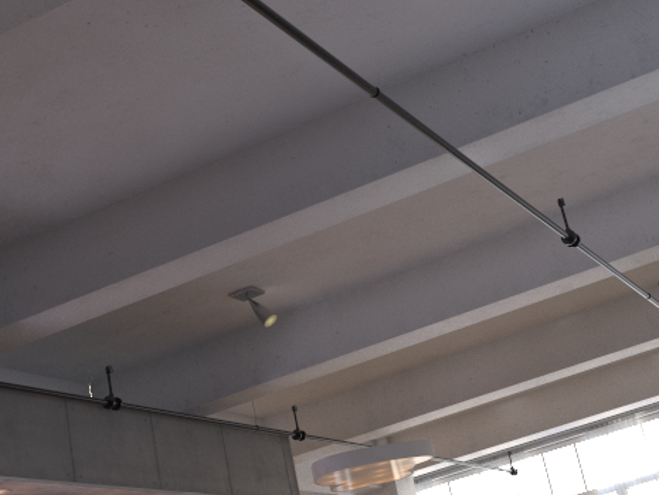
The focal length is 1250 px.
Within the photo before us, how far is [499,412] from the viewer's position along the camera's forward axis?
1533 cm

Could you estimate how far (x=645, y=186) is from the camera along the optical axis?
9.12 m

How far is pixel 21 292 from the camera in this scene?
782cm

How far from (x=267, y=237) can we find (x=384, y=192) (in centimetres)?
77

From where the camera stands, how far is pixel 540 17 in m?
6.52

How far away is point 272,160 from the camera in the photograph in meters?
7.18

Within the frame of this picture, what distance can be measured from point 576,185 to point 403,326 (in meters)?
1.83

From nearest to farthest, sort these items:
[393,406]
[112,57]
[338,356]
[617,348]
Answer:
[112,57], [338,356], [617,348], [393,406]

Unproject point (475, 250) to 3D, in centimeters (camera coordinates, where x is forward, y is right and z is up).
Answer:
(966, 113, -2)

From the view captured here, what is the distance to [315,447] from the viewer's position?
43.3 ft

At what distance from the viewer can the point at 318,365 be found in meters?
10.1

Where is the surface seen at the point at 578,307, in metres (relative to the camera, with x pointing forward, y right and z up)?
(12.03, 2.42, -0.58)

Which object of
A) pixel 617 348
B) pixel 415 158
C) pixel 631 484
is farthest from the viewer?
pixel 631 484

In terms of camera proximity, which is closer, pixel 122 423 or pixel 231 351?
pixel 122 423

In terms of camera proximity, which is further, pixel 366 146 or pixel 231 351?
pixel 231 351

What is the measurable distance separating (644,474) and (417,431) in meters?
3.56

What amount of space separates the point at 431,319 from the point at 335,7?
4.12 m

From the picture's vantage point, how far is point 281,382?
10.4 meters

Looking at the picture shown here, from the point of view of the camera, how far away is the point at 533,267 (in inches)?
370

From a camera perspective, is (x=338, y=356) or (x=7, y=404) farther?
(x=338, y=356)

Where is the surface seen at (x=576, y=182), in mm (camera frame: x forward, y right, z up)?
(8869, 1765, 466)

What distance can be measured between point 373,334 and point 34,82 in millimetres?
4390

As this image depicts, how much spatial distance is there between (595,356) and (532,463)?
6311 millimetres
